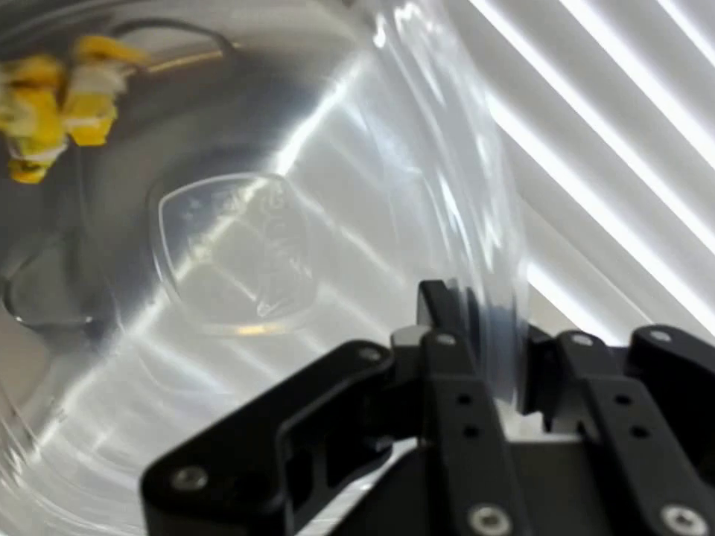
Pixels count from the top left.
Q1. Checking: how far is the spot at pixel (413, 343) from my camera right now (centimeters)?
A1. 13.5 cm

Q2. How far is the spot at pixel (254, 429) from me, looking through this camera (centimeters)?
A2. 9.6 cm

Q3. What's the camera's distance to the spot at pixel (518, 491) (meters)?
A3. 0.073 m

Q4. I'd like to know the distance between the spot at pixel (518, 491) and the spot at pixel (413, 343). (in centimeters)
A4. 6.3 cm

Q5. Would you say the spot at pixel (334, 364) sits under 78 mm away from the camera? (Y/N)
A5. N

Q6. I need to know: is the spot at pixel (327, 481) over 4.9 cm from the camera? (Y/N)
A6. Y

